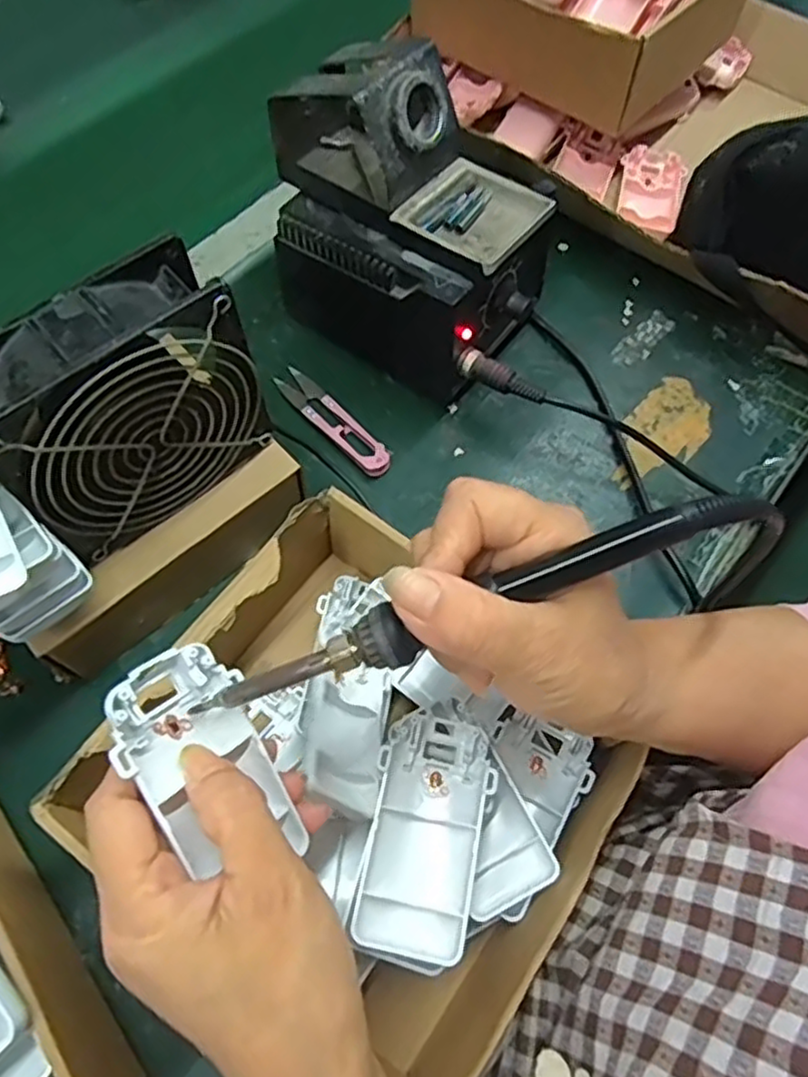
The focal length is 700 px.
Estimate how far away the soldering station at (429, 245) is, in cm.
43.8
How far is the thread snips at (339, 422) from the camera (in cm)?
46.0
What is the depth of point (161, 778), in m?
0.246
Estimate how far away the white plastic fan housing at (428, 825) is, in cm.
30.1
